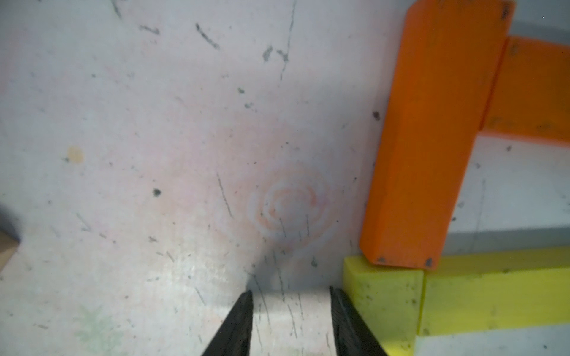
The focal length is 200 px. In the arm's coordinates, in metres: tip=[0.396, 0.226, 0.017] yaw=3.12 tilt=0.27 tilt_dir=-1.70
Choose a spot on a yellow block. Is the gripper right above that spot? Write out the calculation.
Yellow block: pixel (383, 289)
Going straight down, the gripper lands at: (288, 294)
Error right in the image ≈ 0.039 m
Error up in the image ≈ 0.012 m
Image right, in the arm's axes = (cos(yaw), sin(yaw)) = (cos(3.12), sin(3.12)) = (-1.000, 0.022)
Image up, in the arm's axes = (-sin(yaw), cos(yaw)) = (-0.022, -1.000)
Move = error right × image right + error up × image up = 0.039 × (-1.000, 0.022) + 0.012 × (-0.022, -1.000) = (-0.039, -0.011) m
Target = tip + move = (0.396, 0.226) + (-0.039, -0.011) = (0.357, 0.215) m
Distance to move = √((-0.039)² + (-0.011)²) = 0.041 m
Lined up (within 0.02 m)? 0.041 ≥ 0.02, so no
